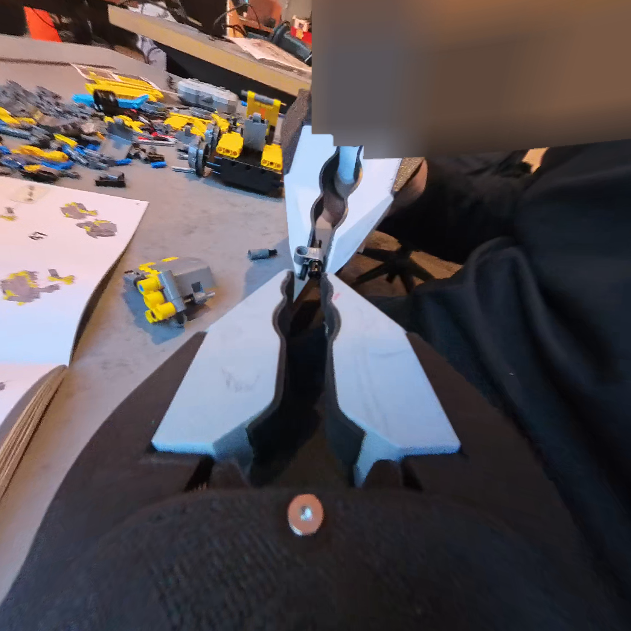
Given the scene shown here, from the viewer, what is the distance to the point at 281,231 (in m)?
0.299

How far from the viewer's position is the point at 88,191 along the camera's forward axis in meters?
0.253

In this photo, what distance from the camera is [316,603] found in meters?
0.043

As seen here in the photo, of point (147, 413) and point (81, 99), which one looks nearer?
point (147, 413)

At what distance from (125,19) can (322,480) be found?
1.040m

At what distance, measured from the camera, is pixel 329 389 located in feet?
0.257

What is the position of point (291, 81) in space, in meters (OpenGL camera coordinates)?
(-0.054, 0.516, -0.645)

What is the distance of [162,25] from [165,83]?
208 mm

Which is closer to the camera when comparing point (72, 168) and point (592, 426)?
point (592, 426)

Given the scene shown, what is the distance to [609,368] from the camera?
0.443 ft

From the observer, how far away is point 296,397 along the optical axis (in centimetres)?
17.1

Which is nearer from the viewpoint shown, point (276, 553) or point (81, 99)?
point (276, 553)

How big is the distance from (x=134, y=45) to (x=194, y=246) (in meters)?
3.459

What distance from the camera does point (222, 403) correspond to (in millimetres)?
73

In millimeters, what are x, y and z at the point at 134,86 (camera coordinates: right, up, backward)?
(-297, 374, -473)

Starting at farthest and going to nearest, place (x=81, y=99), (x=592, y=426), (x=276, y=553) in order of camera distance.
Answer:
(x=81, y=99), (x=592, y=426), (x=276, y=553)

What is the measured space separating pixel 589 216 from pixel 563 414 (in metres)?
0.108

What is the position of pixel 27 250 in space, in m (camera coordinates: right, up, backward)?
(-0.174, 0.039, -0.177)

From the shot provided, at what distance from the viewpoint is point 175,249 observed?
0.230 metres

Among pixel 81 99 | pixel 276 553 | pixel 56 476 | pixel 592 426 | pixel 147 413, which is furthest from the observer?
pixel 81 99

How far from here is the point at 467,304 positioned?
209 millimetres

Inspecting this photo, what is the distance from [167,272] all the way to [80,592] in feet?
0.473

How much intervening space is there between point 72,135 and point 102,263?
0.733ft
